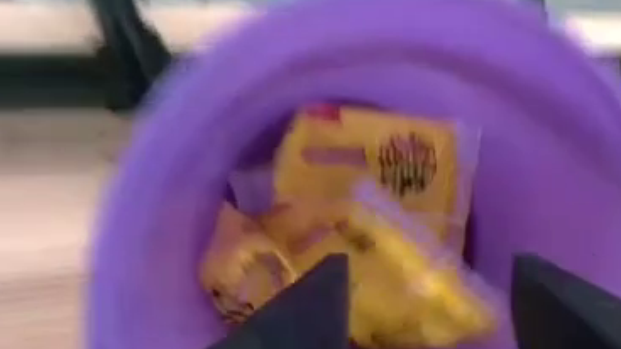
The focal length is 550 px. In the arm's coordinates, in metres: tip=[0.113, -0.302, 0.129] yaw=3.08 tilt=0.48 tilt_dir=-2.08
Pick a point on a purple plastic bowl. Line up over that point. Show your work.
Purple plastic bowl: pixel (415, 44)
Spot straight below the gripper: (364, 251)
Error right in the picture ≈ 0.008 m
Error up in the picture ≈ 0.063 m
Picture right, in the arm's axes = (cos(yaw), sin(yaw)) = (cos(3.08), sin(3.08)) = (-0.998, 0.062)
Picture up, in the arm's axes = (-sin(yaw), cos(yaw)) = (-0.062, -0.998)
Move = error right × picture right + error up × picture up = 0.008 × (-0.998, 0.062) + 0.063 × (-0.062, -0.998) = (-0.012, -0.062) m
New position = tip + move = (0.113, -0.302) + (-0.012, -0.062) = (0.101, -0.364) m
Length of the move = √((-0.012)² + (-0.062)²) = 0.063 m
Lined up already (within 0.02 m)? 0.063 ≥ 0.02, so no
